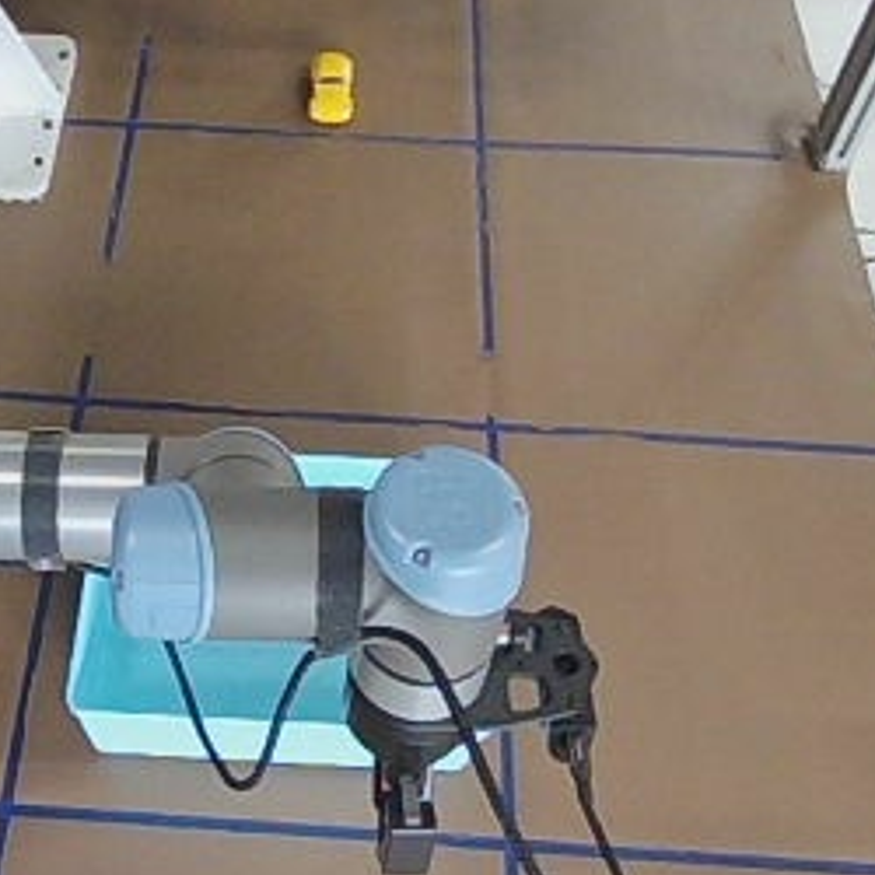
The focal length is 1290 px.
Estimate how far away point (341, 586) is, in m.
0.593
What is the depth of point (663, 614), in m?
1.123
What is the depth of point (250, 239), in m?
1.384
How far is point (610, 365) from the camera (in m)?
1.283
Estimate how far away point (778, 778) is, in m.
1.039
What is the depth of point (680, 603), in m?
1.131
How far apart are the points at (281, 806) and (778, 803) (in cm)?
39.5
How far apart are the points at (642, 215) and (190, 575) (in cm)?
98.0
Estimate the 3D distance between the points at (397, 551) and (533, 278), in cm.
83.8
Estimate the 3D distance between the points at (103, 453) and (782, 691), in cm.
66.9
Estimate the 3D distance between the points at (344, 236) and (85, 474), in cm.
73.2
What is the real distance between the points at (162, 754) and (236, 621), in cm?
47.5
